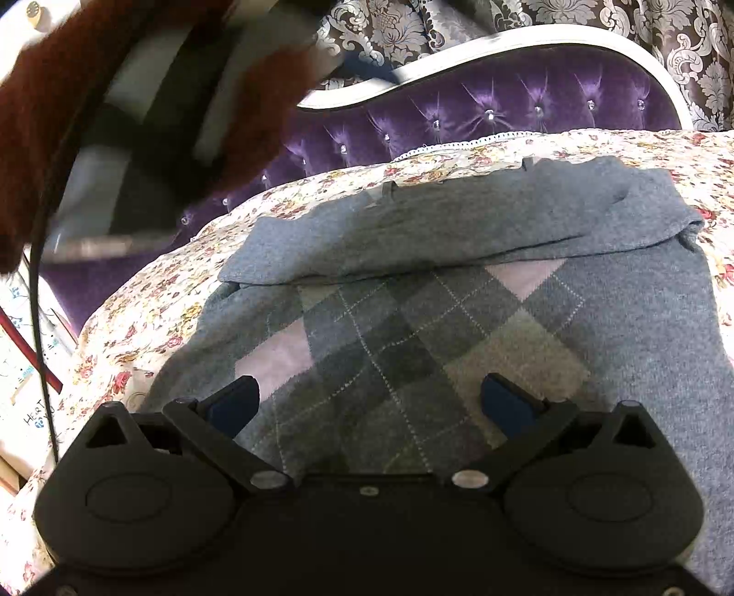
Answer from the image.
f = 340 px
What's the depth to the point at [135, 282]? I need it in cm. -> Estimated at 50.7 cm.
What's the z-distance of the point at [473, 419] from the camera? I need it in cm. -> 12.0 cm.
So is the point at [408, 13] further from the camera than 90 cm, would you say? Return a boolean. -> false
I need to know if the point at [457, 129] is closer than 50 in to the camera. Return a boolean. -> true
